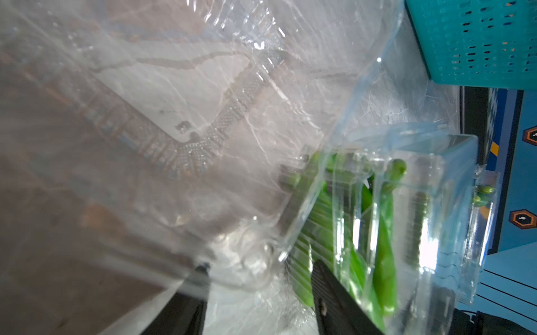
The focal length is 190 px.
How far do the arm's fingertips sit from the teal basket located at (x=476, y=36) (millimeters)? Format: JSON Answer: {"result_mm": 299}
